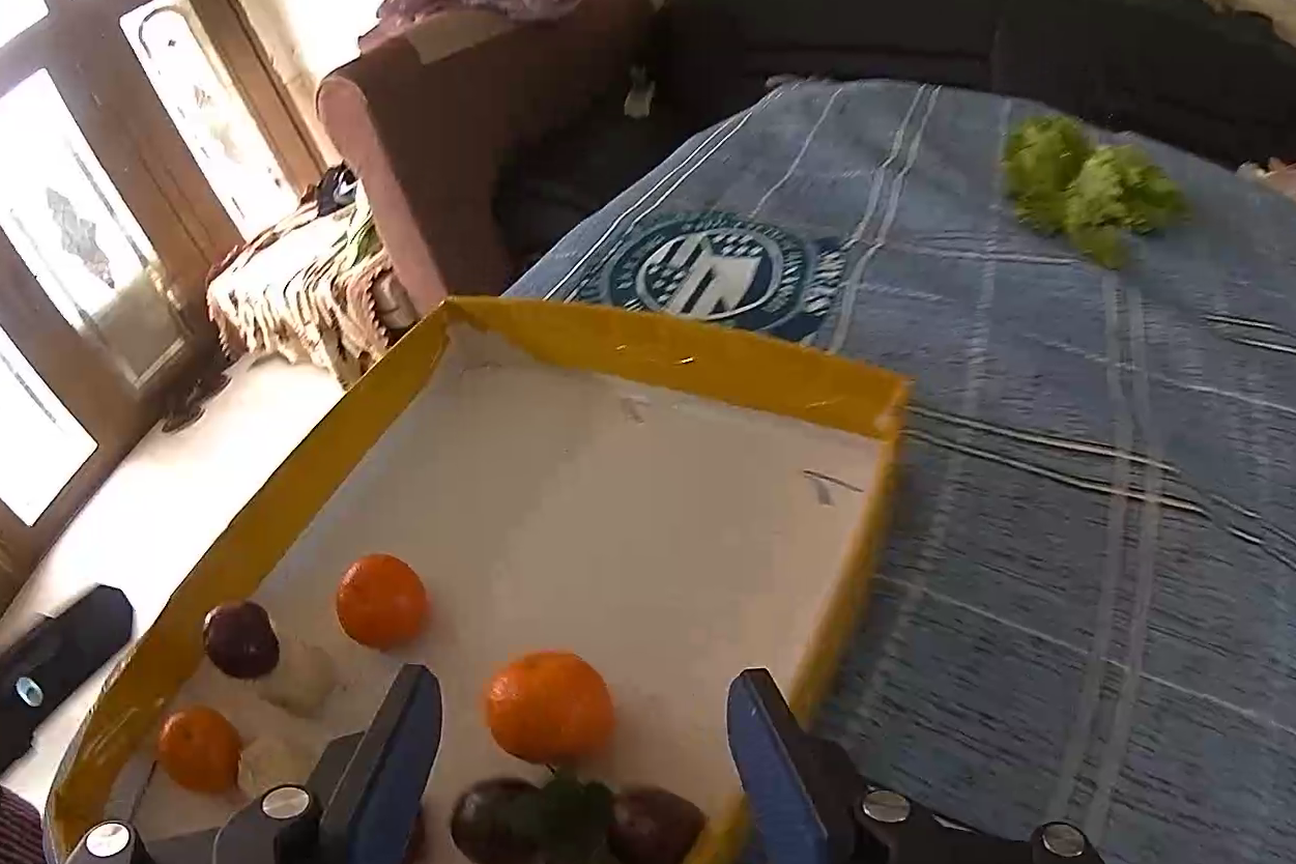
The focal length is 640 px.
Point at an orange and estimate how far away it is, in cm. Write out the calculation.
Pixel: (547, 698)
Edge pixels: (485, 708), (612, 708)
Size in the image = 612 - 485 = 127 px
Actual size ~ 3.7 cm
Distance from the camera = focal length * actual size / size in the image = 640 * 3.7 / 127 = 18.6 cm
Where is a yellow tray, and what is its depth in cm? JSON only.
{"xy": [662, 497], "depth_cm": 24.1}
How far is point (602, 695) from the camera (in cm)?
18.3
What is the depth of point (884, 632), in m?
0.184
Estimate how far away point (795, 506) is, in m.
0.221
